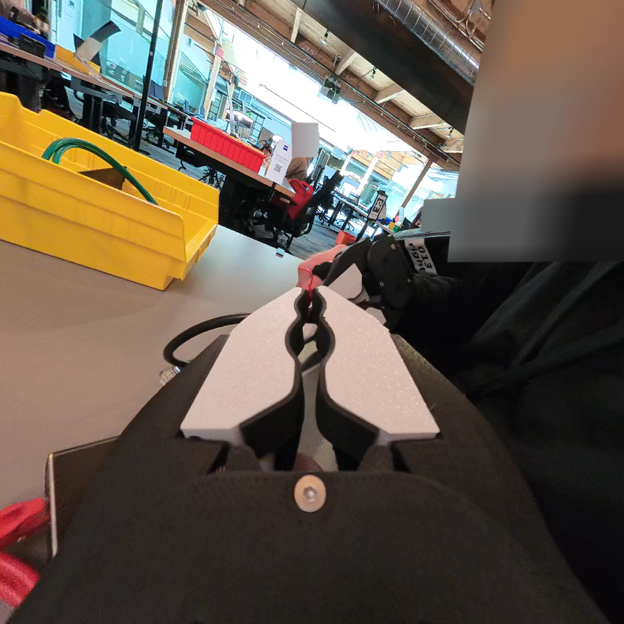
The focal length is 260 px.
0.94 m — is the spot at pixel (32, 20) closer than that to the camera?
Nope
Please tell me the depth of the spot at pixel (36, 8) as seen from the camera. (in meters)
I'd say 4.226 m.
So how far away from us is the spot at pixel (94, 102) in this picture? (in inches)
Estimated at 114.0 in.
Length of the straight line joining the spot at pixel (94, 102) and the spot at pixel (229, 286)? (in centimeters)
approx 406.5 cm
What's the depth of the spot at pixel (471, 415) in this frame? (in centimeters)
Approximately 6.7 cm.
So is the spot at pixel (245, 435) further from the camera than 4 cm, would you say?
Yep
